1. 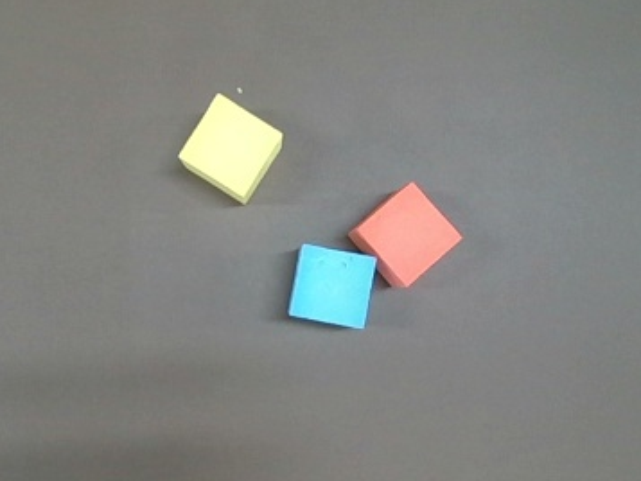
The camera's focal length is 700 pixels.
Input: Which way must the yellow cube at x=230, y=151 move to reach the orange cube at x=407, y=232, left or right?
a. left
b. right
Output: b. right
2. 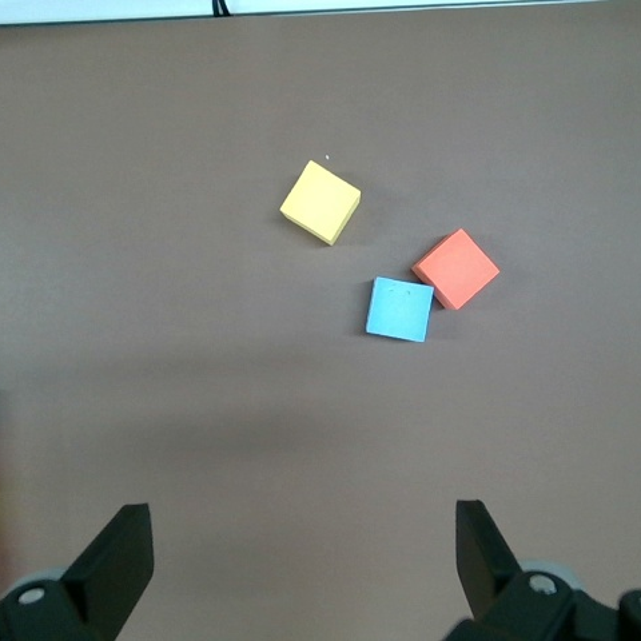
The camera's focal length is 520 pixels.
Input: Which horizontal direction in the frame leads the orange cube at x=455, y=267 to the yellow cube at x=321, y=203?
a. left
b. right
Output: a. left
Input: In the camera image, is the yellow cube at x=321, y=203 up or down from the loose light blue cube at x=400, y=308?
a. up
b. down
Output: a. up
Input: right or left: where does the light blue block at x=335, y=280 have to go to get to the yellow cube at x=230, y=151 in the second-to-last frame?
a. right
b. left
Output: b. left
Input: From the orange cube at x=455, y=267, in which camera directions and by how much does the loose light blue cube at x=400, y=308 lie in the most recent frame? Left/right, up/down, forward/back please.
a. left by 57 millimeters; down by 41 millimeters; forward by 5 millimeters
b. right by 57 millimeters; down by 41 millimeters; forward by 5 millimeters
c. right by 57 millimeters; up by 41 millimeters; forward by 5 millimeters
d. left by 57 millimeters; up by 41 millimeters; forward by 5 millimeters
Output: a. left by 57 millimeters; down by 41 millimeters; forward by 5 millimeters
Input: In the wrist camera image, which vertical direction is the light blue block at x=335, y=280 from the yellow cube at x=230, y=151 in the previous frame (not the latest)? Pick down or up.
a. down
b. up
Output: a. down
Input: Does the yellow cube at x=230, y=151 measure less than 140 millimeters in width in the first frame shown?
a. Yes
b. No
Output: a. Yes
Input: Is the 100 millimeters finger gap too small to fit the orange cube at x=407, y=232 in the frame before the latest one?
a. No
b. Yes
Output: a. No
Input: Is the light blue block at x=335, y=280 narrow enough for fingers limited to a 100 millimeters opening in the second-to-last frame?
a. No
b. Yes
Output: b. Yes
